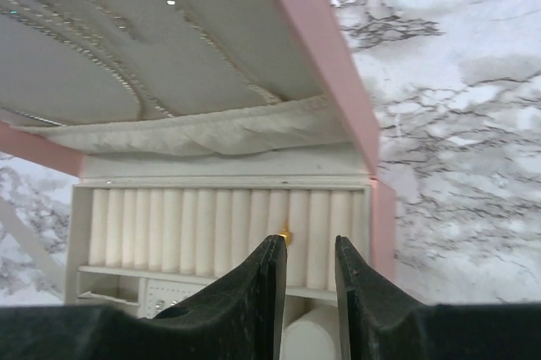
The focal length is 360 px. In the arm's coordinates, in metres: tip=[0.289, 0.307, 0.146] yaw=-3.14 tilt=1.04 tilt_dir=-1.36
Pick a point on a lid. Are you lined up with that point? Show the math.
Lid: pixel (185, 80)
Where the gripper would land if lowered vertically: (374, 245)
Error right in the picture ≈ -0.049 m
Error up in the picture ≈ 0.071 m
Picture right, in the arm's axes = (cos(yaw), sin(yaw)) = (cos(-3.14), sin(-3.14)) = (-1.000, -0.002)
Picture up, in the arm's axes = (-sin(yaw), cos(yaw)) = (0.002, -1.000)
Move = error right × picture right + error up × picture up = -0.049 × (-1.000, -0.002) + 0.071 × (0.002, -1.000) = (0.049, -0.071) m
Target = tip + move = (0.289, 0.307) + (0.049, -0.071) = (0.338, 0.236) m
Length of the move = √(0.049² + (-0.071)²) = 0.086 m
Lined up (within 0.02 m)? 0.086 ≥ 0.02, so no
